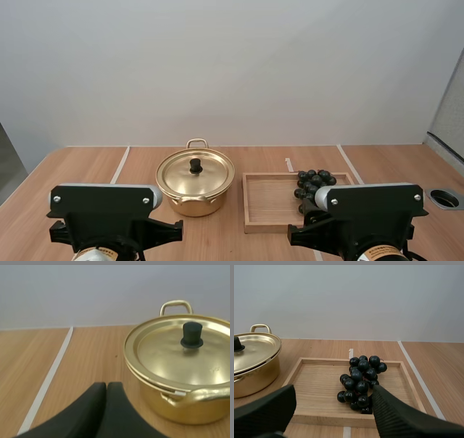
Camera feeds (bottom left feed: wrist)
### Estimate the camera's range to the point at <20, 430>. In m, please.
0.281 m.

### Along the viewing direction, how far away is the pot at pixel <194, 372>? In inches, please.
9.1 in.

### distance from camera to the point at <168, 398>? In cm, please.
22.8 cm.

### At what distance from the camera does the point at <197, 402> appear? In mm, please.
187 mm.

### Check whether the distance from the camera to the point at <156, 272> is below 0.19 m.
No.

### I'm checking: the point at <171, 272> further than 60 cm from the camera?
No.

